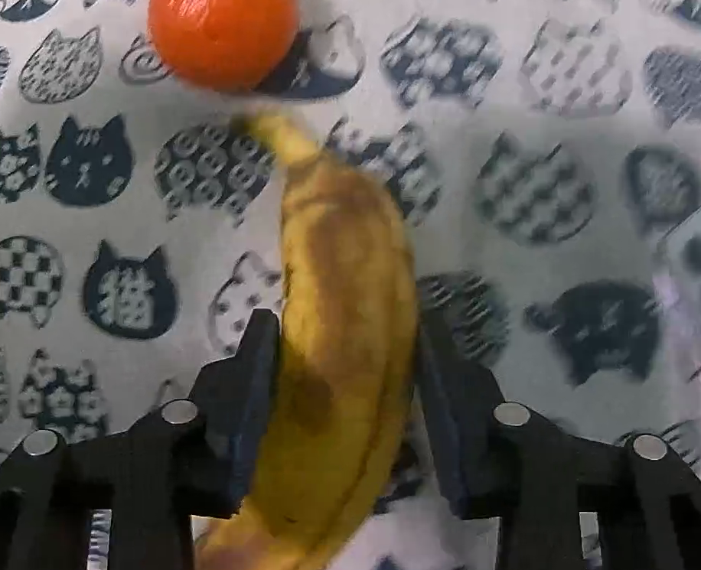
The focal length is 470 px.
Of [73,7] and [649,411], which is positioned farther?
[73,7]

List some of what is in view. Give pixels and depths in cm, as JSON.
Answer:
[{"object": "loose orange", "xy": [222, 19], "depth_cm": 11.2}, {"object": "spotted yellow banana", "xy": [343, 325], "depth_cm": 10.9}]

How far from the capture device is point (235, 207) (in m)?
0.15

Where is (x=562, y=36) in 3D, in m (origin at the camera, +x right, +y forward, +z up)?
(0.075, 0.136, 0.084)

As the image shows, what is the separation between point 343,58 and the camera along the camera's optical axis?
0.478ft

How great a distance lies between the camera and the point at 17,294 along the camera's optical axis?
148 mm

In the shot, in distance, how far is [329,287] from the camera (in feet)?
0.37

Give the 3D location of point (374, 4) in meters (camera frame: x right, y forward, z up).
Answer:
(0.009, 0.144, 0.097)

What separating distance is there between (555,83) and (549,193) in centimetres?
3.8

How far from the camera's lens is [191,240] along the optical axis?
14.7 cm

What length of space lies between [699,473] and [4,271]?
0.26 metres

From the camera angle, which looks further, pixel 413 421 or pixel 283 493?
pixel 413 421

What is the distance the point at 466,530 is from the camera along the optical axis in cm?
12.5

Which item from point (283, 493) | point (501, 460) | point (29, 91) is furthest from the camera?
point (29, 91)

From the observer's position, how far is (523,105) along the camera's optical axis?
13.8cm

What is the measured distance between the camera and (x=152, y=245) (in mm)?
147

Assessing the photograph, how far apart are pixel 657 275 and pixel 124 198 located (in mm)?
181

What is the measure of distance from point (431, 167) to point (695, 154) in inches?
3.91
